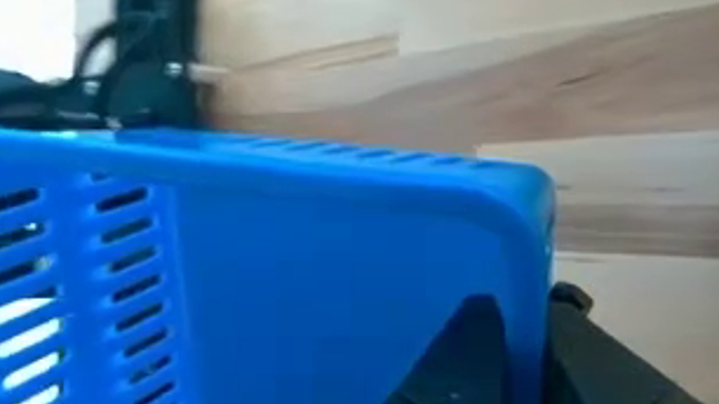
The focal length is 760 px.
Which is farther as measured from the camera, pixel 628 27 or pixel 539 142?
pixel 539 142

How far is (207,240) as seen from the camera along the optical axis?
0.172 meters

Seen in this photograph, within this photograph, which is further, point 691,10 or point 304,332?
point 691,10

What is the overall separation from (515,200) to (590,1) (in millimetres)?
231

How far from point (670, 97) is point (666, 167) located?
2.5 centimetres

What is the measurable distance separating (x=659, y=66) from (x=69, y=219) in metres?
0.206

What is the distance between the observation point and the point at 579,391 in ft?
0.240

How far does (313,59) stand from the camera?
0.411 m

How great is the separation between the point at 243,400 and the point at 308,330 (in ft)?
0.087

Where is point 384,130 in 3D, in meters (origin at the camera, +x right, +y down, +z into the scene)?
(0.013, -0.035, 0.371)

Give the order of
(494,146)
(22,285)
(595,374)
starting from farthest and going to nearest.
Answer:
(494,146) > (22,285) > (595,374)

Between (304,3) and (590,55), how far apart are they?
0.600 ft

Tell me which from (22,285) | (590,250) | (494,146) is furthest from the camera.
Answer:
(494,146)

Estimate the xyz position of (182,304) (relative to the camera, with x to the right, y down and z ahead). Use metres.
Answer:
(-0.040, 0.023, 0.178)

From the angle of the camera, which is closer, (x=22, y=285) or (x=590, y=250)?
(x=22, y=285)

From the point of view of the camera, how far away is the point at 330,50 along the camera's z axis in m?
0.402

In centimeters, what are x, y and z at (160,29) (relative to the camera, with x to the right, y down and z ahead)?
(-12.2, -10.8, 48.8)

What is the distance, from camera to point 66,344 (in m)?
0.161

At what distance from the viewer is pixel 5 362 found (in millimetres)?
153

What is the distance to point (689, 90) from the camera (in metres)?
0.259

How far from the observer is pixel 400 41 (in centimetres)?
36.4

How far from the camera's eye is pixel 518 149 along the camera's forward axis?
0.312 m

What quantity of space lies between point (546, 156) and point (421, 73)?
8.1cm
